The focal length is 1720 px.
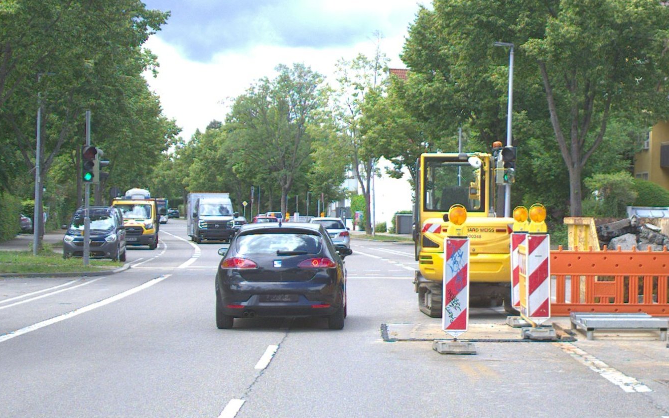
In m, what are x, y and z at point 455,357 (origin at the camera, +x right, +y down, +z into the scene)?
(1.33, 1.61, 18.78)

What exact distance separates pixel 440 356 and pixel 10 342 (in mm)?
5315

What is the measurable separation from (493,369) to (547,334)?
3709 millimetres

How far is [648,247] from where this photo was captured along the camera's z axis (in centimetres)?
2892

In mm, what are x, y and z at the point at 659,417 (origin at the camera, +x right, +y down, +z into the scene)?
(2525, 1608, 13345)

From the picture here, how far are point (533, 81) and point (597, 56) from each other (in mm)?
5489

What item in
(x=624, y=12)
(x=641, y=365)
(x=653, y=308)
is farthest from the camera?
(x=624, y=12)

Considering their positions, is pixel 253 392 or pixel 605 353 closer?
pixel 253 392

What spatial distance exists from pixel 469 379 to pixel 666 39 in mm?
33430

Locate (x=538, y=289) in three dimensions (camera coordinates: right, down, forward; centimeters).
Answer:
(276, 108, 2317)

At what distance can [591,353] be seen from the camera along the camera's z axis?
19670 mm

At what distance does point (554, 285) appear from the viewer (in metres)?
21.2

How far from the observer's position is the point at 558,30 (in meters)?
49.2

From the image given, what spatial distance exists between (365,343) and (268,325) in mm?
3667

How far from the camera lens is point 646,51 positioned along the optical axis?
49.5 meters

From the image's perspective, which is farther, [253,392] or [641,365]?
[641,365]

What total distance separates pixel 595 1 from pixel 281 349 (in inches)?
1099

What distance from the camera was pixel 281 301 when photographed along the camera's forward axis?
72.5 ft

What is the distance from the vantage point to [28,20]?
39324 millimetres

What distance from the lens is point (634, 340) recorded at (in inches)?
837

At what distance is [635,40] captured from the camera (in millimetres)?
48978

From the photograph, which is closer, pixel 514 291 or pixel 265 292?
pixel 265 292

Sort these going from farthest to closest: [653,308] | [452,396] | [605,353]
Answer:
[653,308] > [605,353] > [452,396]
